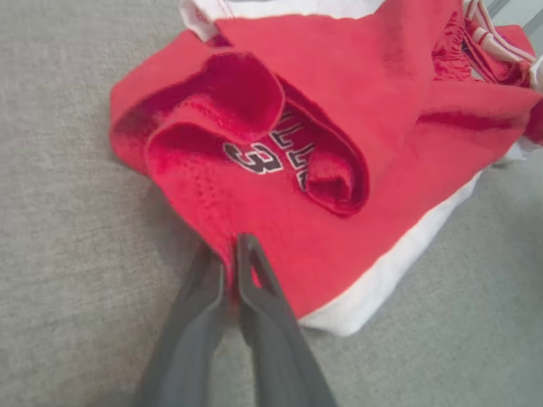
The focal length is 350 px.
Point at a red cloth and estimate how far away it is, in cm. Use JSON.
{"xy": [304, 131], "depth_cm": 14.4}
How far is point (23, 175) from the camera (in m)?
0.11
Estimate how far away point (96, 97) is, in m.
0.13
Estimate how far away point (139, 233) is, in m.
0.12
